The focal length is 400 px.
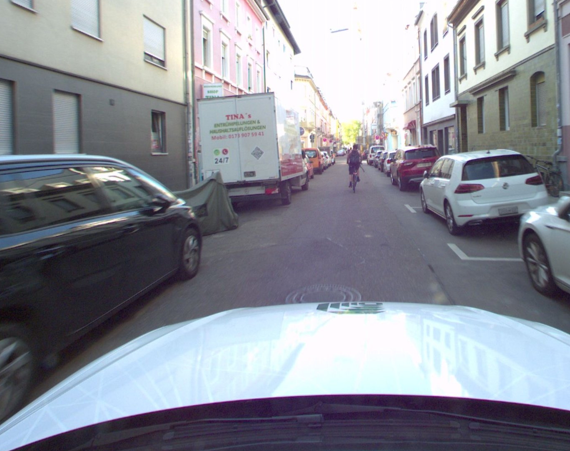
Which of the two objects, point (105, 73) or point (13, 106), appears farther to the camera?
point (105, 73)

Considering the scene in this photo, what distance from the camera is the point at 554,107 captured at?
978 centimetres

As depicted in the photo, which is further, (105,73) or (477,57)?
(477,57)

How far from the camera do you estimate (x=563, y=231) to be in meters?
3.47

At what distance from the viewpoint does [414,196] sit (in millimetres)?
12890

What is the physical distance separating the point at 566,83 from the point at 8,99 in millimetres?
12429

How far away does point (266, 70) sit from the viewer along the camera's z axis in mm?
29164

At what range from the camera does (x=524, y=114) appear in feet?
38.4

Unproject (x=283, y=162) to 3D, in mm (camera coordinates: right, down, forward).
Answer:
(5, -1752, 11429)

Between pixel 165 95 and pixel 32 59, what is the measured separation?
224 inches

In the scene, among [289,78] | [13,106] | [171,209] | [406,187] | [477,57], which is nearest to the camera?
[171,209]

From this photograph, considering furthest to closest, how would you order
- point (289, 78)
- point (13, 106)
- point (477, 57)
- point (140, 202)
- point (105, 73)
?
point (289, 78) → point (477, 57) → point (105, 73) → point (13, 106) → point (140, 202)

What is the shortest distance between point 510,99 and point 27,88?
13628 mm

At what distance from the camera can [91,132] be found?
10.3 meters

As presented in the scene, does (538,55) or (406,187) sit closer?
(538,55)

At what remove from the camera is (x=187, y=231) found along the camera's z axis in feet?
17.8

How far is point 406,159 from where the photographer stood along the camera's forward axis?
14274 mm

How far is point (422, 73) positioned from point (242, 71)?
1465 cm

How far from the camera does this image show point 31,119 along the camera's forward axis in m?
8.52

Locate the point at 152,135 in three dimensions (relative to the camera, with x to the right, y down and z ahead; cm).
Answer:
(-426, -296, 1371)

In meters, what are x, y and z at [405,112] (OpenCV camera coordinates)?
(12.54, -11.37, 39.26)

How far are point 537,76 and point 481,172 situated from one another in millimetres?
7086

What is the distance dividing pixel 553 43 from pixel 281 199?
8.70 m
